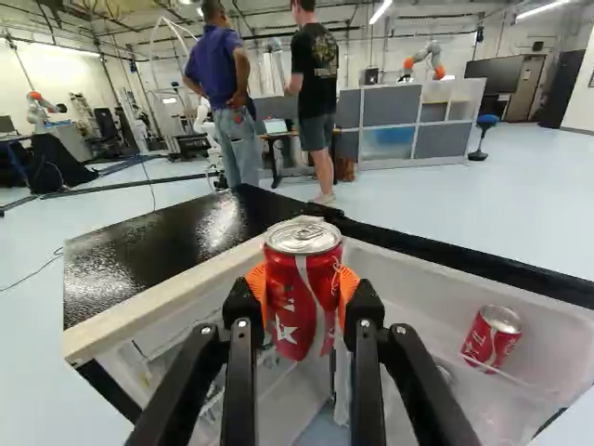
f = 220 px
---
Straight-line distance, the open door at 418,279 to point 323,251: 1.0 ft.
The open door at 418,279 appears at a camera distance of 1.3 ft.
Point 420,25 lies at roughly 21.2 ft from the camera.
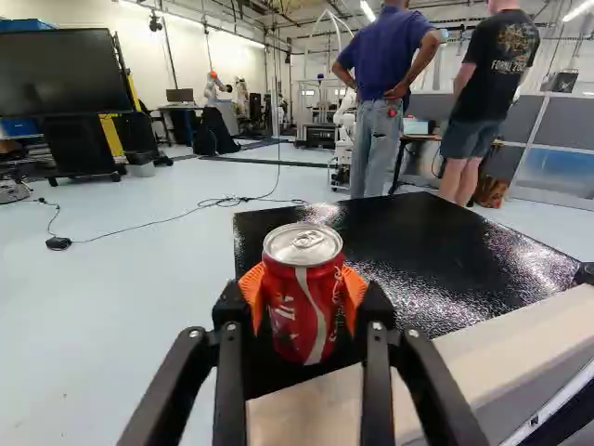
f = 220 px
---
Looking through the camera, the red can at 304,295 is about 0.5 ft away.
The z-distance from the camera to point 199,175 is 12.2 ft.
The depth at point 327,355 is 0.6 ft.
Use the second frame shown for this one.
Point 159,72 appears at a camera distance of 17.9 ft.
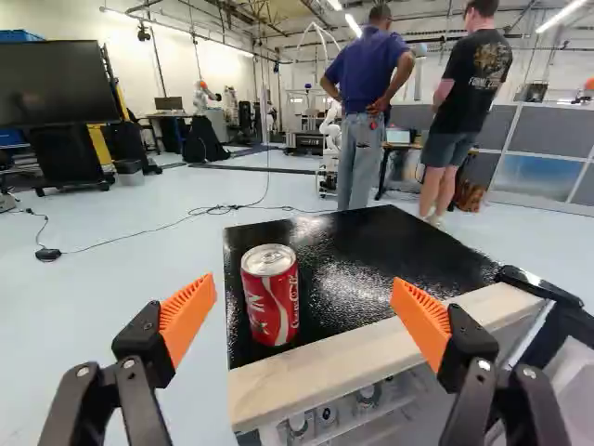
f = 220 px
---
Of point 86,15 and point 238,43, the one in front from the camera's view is point 86,15.
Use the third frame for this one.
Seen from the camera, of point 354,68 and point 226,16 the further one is point 226,16.
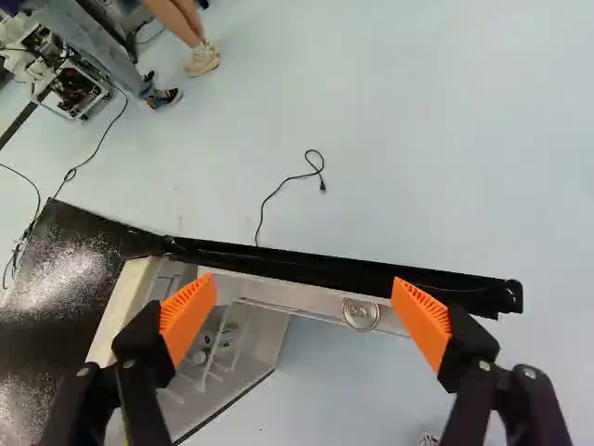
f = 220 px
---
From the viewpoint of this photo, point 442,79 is 3.9 ft away.
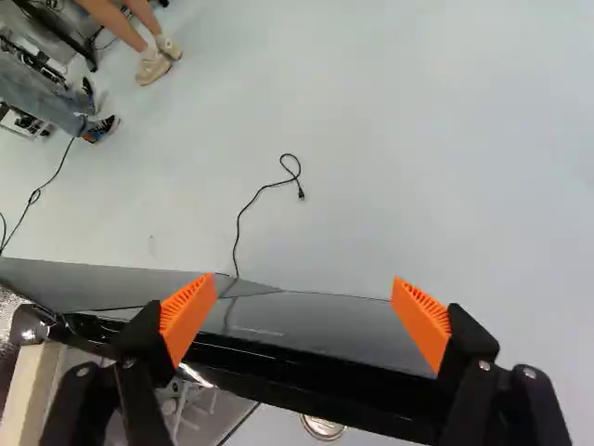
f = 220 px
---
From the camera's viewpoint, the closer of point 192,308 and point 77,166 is point 192,308.
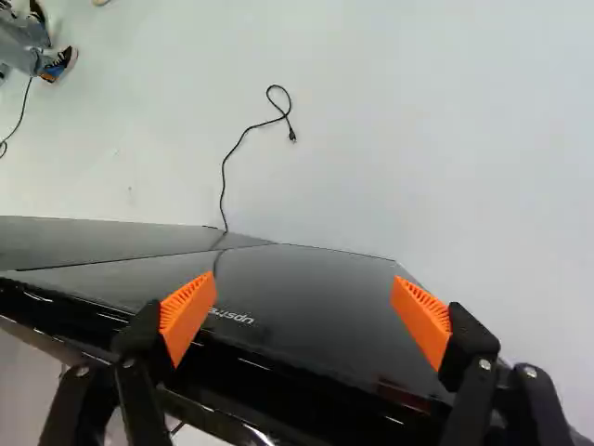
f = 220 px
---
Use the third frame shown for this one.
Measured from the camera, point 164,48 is 17.9 ft away.
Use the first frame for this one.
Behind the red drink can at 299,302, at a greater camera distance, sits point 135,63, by 19.0 ft.
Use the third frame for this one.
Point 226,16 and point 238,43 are 2.3 ft apart.
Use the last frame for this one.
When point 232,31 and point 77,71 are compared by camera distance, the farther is point 77,71.
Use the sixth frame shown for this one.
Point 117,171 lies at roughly 4.1 ft from the camera.
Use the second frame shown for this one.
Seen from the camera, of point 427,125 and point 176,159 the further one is point 176,159.
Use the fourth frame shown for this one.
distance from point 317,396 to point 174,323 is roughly 3.4 ft
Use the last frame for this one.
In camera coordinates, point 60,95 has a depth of 4.6 ft.
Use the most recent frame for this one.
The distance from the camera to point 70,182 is 4.4 ft.
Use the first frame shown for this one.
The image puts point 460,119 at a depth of 11.0 ft.
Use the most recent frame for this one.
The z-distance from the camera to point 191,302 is 0.5 ft.
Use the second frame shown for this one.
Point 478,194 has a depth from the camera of 8.8 ft.
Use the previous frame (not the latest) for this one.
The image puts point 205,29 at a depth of 5.4 ft.
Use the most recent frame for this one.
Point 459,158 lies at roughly 2.7 ft from the camera.
